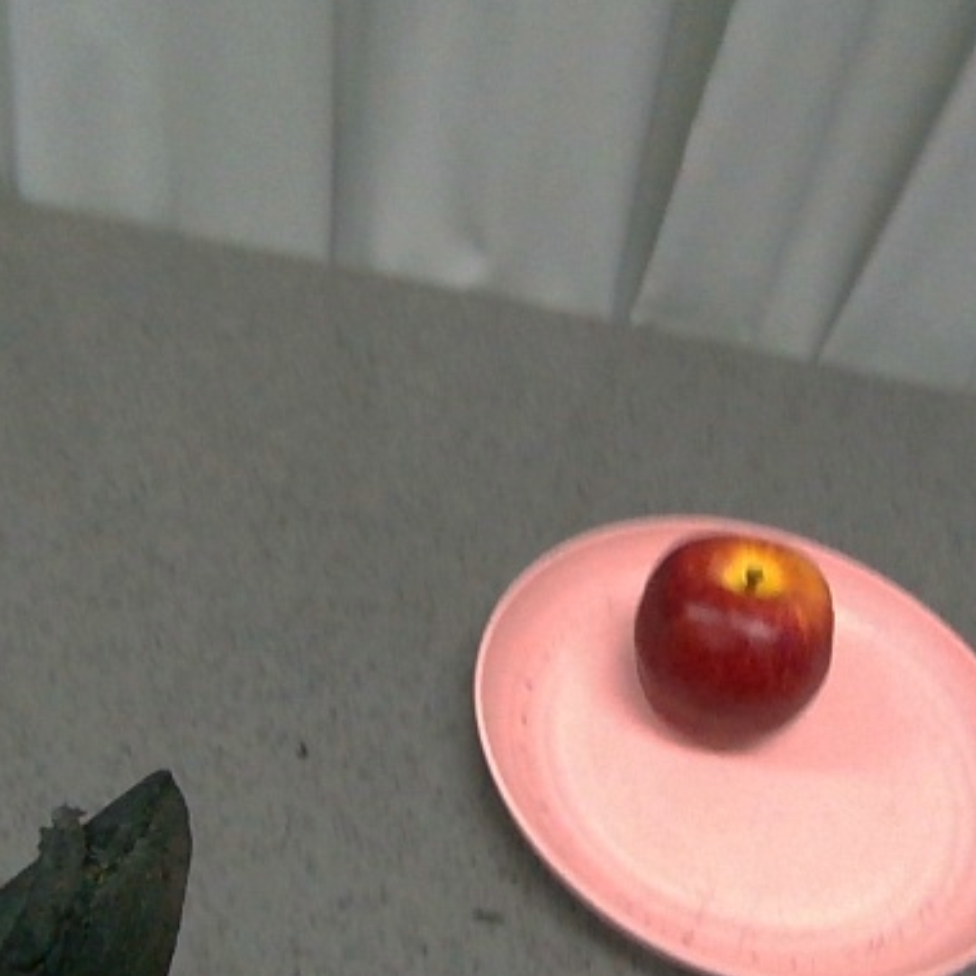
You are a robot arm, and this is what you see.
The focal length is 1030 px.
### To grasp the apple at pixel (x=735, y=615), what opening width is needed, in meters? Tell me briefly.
The width of the apple at pixel (x=735, y=615) is 0.07 m.

